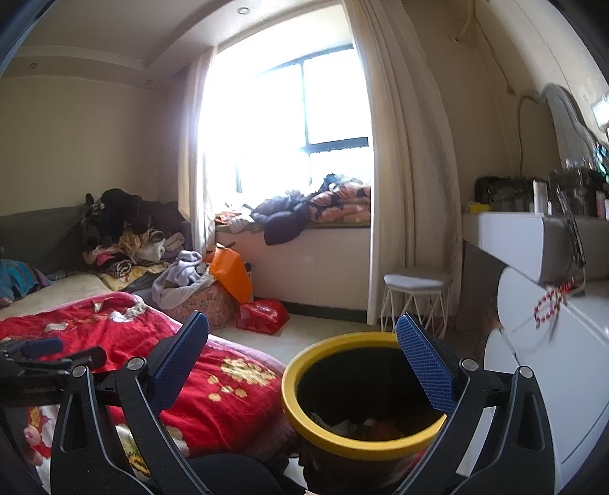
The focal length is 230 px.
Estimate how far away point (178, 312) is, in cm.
138.2
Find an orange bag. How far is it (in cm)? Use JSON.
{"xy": [227, 267], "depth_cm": 156.9}
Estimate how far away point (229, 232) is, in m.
1.915
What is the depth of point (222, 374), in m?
0.323
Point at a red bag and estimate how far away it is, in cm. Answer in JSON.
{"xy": [265, 315], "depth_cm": 151.8}
